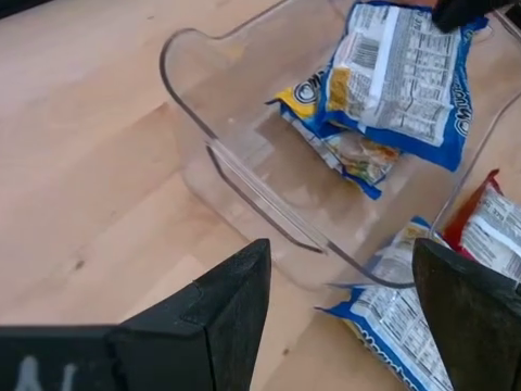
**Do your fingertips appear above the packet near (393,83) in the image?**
nope

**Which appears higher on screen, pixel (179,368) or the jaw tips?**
the jaw tips

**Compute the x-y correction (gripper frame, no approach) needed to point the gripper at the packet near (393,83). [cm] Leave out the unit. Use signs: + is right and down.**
(4.8, -4.7)

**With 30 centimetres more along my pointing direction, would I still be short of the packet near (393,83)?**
nope

